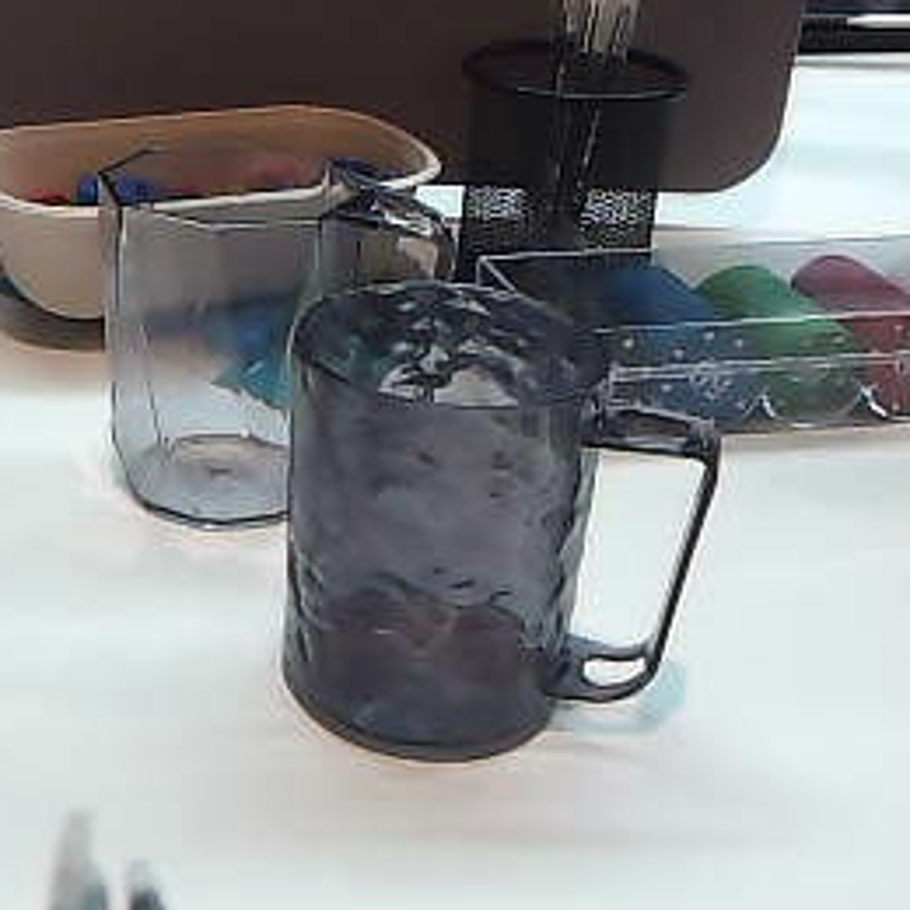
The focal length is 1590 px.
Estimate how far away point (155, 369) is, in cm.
47.7
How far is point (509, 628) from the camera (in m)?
0.379
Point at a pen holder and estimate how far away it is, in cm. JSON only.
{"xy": [568, 155], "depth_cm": 63.7}
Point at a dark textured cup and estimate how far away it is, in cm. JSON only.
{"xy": [453, 421], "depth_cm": 35.4}
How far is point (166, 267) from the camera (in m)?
0.462
